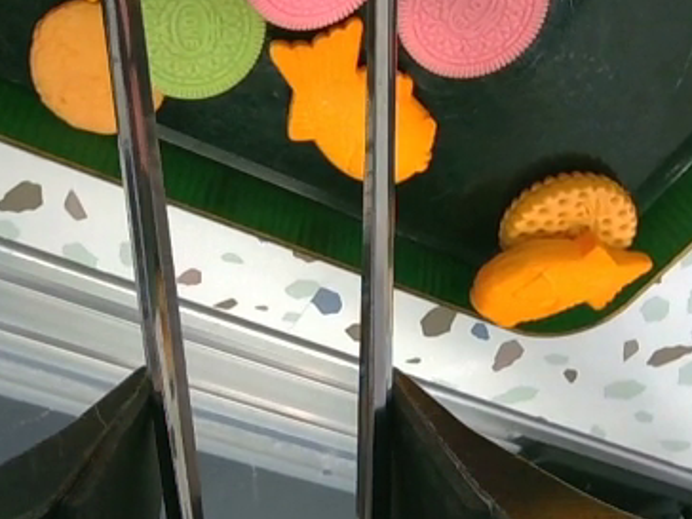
Which way, left or right, is the correct direction to pan the camera to centre the orange fish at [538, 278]?
right
To tow the green round toward the nearer side edge of the picture, do you pull it left?
yes
If the orange fish were packed so it is in the same image column as the green round, would that mean pushing it right?
no
With scissors working up from the picture's bottom, which of the orange fish or the green round do they reach first?
the orange fish
Sweeping your gaze up the frame from its lower edge, which would you notice first, the orange fish or the green round?
the orange fish
